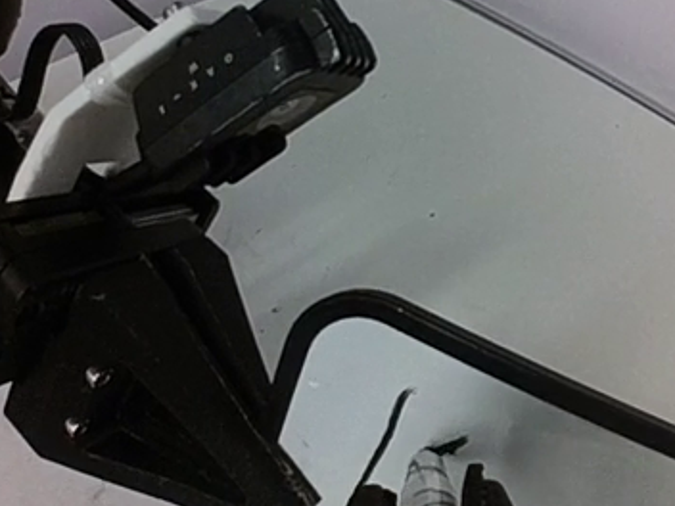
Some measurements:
1. Q: distance between pixel 649,303 and pixel 131,259? Use centimeters. Tell me briefly.
I'd say 34.2cm.
2. Say which is nearer to the lens: pixel 244,399 or pixel 94,29. Tell me briefly.
That's pixel 244,399.
3. how far apart pixel 489,388 and pixel 94,29
Use centimeters. Tell me briefly.
Looks like 56.8cm.
4. how much farther is pixel 649,303 compared to pixel 73,275
Use centimeters. Tell me briefly.
Something like 24.6cm.
5. Depth comparison between pixel 489,388 and pixel 123,152: which is farther? Tell me briefly.
Pixel 123,152, it's more distant.
6. Could you work out the distance between pixel 244,399 and pixel 73,275? Use centimeters. Tell me briefly.
It comes to 5.3cm.
7. Compute the depth of pixel 131,259 in camera coordinates. Use centimeters. Tell me briefly.
Roughly 16.1cm from the viewpoint.
